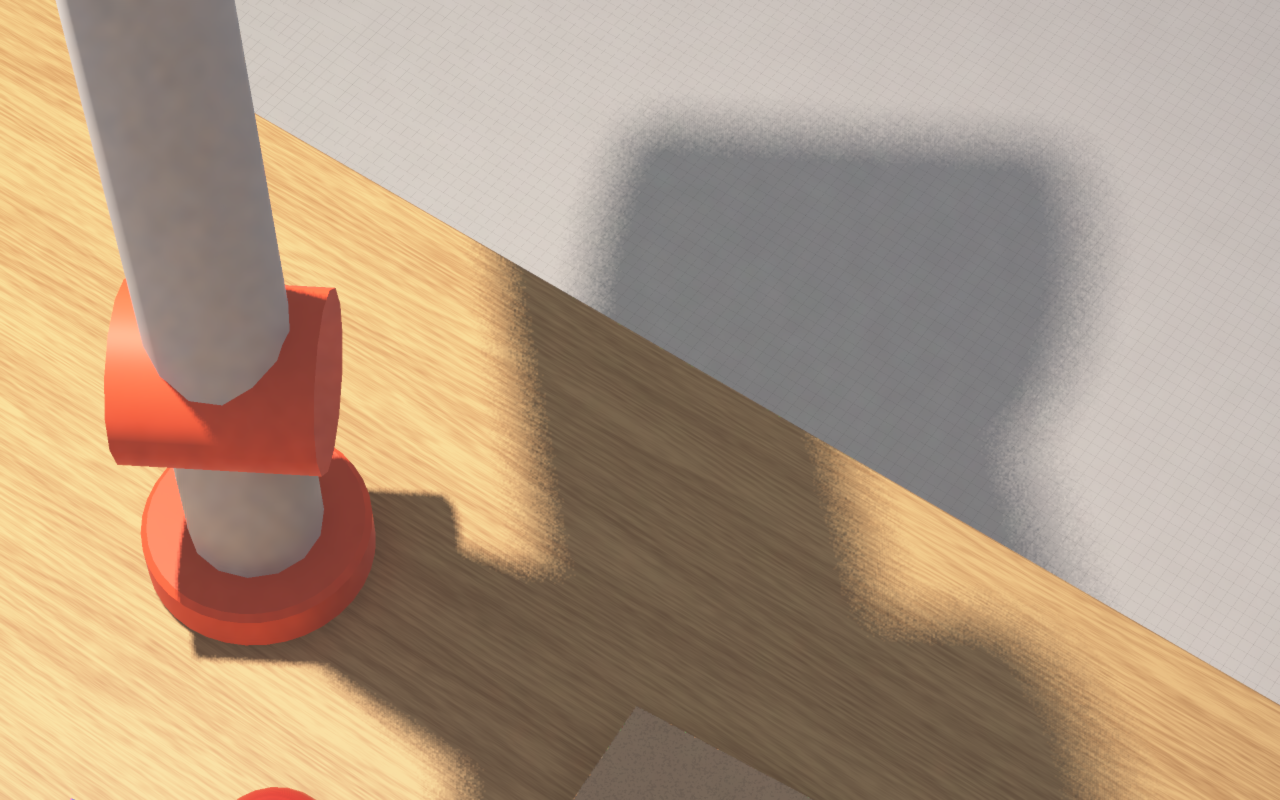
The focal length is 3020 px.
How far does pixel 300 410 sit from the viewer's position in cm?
166.5

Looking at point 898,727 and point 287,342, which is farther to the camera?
point 898,727

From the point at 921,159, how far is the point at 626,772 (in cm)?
122.4

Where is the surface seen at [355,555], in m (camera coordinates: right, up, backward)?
(-0.173, -0.094, -1.831)

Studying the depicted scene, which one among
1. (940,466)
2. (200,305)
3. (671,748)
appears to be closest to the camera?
(200,305)

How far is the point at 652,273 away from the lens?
2794mm

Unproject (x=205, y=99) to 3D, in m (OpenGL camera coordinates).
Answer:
(-0.210, 0.145, -1.457)

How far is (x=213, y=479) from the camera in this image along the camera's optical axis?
173.4 centimetres

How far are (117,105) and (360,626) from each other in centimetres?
48.9

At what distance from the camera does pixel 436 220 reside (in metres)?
2.017

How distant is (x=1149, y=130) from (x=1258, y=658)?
0.577 meters

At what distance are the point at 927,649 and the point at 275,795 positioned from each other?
408 mm

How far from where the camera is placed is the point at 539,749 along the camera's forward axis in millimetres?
1796

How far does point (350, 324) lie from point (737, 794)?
0.429 m

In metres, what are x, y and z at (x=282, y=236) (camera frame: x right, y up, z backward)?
(-0.238, 0.109, -2.010)

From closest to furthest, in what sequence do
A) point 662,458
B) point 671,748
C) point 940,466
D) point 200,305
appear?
point 200,305
point 671,748
point 662,458
point 940,466

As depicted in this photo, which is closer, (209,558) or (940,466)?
(209,558)

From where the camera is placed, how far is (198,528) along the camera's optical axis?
179.8 centimetres

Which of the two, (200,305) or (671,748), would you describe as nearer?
(200,305)

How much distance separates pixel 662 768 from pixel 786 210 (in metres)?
1.148

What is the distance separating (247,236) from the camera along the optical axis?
156.2cm

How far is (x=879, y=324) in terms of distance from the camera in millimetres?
2761

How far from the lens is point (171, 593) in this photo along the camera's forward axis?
5.968ft
